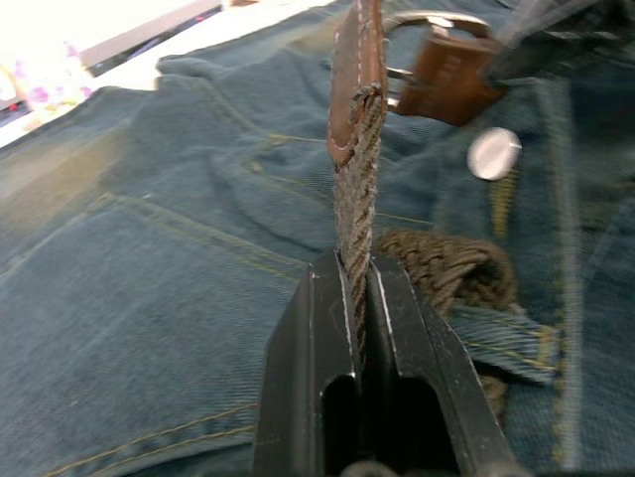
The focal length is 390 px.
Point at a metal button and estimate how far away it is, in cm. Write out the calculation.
Pixel: (492, 154)
Opposite edges: (480, 178), (505, 129)
Size in the image = sqrt((505 - 480)^2 + (178 - 129)^2) = 55 px
Real size: about 2.0 cm
Depth = focal length * real size / size in the image = 390 * 2.0 / 55 = 14.2 cm
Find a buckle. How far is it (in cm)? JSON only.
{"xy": [446, 89], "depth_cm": 15.0}
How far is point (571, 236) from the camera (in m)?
0.122
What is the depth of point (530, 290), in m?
0.110
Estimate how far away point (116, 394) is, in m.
0.127
